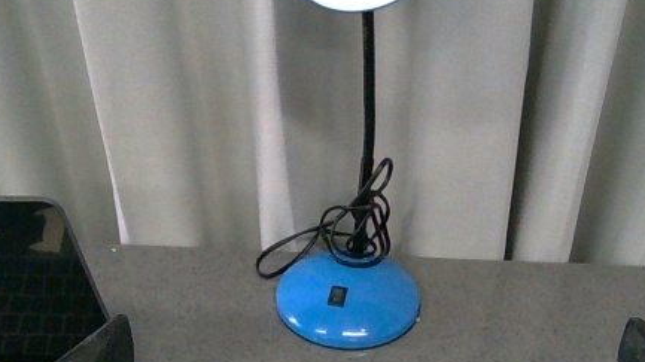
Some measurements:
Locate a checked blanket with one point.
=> This photo doesn't show any checked blanket.
